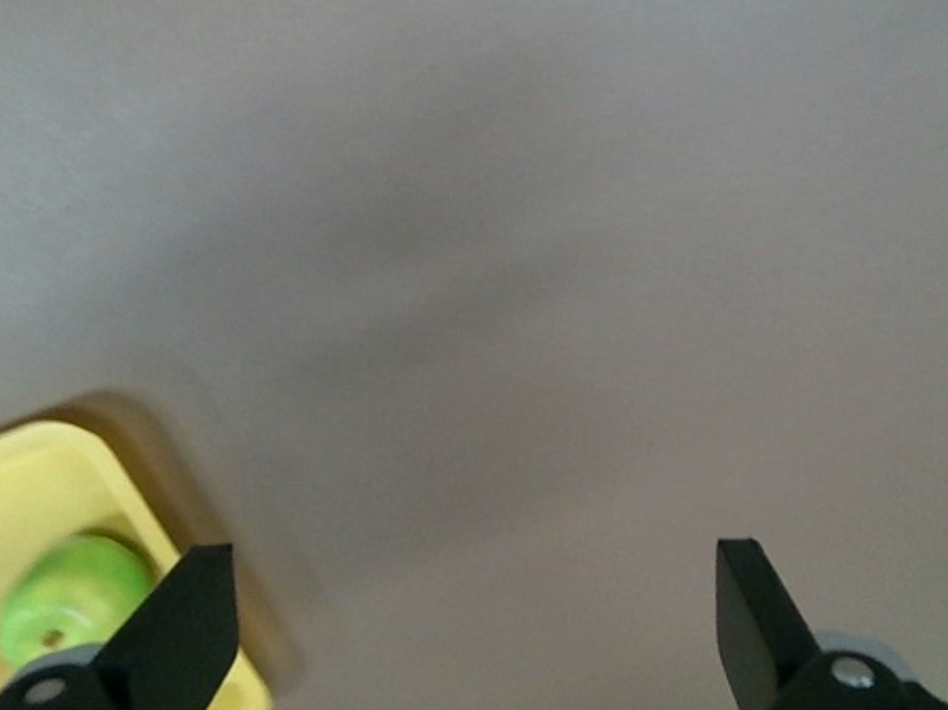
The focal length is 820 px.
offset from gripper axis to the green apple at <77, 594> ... left: 262 mm; down: 181 mm
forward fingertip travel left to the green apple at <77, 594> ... 312 mm
